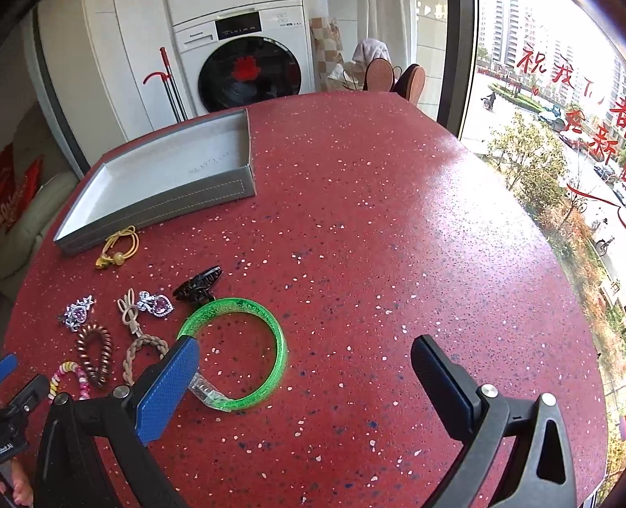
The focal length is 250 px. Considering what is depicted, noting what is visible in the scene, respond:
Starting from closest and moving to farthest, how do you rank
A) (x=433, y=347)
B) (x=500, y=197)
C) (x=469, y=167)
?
(x=433, y=347) < (x=500, y=197) < (x=469, y=167)

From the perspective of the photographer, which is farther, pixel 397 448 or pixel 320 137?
pixel 320 137

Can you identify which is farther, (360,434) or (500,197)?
(500,197)

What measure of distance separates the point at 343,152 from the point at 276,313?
221 mm

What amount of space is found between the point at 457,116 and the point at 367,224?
966 millimetres

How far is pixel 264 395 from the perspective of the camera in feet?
0.402

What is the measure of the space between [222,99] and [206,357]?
1.254m

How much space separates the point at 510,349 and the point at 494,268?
0.073 metres

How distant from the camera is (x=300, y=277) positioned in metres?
0.184

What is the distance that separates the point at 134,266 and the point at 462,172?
384mm

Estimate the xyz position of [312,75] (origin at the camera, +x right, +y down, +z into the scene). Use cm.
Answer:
(0.4, -89.1, 102.0)

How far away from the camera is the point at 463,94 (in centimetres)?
70.9

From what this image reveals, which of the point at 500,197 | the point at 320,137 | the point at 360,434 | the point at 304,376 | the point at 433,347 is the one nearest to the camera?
the point at 433,347

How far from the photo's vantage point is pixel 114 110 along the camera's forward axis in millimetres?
655

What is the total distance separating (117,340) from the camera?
6.05 inches

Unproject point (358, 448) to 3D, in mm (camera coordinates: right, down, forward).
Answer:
(27, 108, 108)

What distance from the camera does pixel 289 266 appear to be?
7.51 inches

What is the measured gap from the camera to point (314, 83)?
1.064m

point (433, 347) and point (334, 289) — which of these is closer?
point (433, 347)

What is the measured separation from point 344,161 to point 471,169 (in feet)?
0.558

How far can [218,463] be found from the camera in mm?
102

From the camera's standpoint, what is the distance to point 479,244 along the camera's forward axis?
0.632ft

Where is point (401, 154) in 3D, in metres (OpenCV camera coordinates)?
(0.113, -0.127, 0.289)
